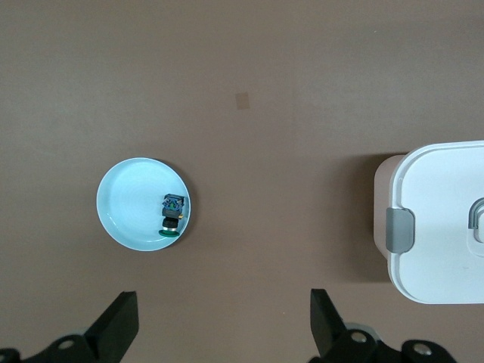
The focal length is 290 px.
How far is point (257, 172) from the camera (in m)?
0.56
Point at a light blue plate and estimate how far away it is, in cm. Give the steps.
Location: (125, 219)
Endpoints: (96, 204), (190, 204)
Size in the image = 190 - 96 = 94 px
True size ≈ 18.5 cm
Distance from the camera = focal length * true size / size in the image = 290 * 18.5 / 94 = 57.1 cm
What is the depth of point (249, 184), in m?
0.57
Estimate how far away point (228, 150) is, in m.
0.56
